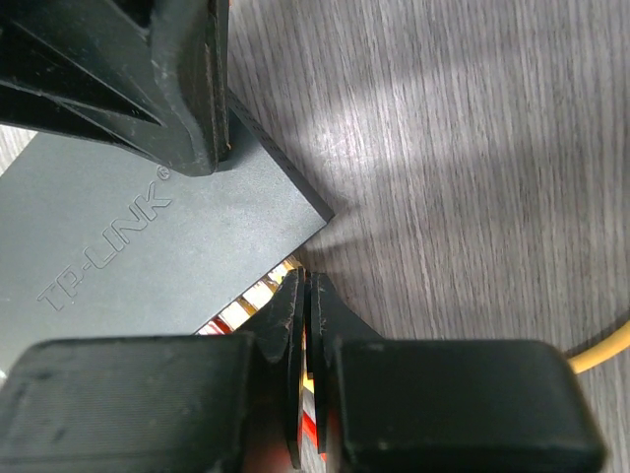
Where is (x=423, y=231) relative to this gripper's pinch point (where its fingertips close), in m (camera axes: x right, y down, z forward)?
(0.046, -0.020, 0.005)

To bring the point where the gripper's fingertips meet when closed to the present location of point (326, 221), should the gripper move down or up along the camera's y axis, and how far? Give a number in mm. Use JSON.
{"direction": "up", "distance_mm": 23}

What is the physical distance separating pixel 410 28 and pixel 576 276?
11.2 cm

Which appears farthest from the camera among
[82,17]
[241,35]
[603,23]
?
[241,35]

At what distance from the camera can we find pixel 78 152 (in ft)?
0.48

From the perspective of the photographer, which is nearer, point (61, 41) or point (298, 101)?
point (61, 41)

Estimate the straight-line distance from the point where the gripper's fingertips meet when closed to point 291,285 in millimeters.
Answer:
26

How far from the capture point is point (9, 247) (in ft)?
0.53

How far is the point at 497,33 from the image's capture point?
0.435ft

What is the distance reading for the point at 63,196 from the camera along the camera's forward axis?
15.2 centimetres

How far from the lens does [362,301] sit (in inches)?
6.58

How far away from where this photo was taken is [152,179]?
14.4cm

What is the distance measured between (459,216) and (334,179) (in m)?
0.05

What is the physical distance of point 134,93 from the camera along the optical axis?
0.08 m

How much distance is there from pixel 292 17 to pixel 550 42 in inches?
3.63

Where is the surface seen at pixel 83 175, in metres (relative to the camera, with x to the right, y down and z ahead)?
(-0.091, -0.023, 0.149)

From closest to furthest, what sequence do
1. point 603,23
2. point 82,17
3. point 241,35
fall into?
point 82,17 → point 603,23 → point 241,35

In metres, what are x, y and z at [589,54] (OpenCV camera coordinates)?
(0.092, -0.061, 0.128)

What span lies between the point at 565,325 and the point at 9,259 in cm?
23.1

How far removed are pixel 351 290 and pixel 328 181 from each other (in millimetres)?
48

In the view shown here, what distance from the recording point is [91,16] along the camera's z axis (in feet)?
0.20

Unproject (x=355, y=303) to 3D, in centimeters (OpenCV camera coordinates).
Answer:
(1.7, 2.9, 16.8)

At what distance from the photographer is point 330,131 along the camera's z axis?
15.3 centimetres

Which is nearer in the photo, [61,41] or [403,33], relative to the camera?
[61,41]

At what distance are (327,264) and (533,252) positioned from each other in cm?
8.1

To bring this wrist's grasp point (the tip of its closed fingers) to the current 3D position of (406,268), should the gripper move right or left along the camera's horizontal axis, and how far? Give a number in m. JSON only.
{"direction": "right", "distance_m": 0.040}

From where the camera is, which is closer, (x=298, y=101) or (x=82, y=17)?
(x=82, y=17)
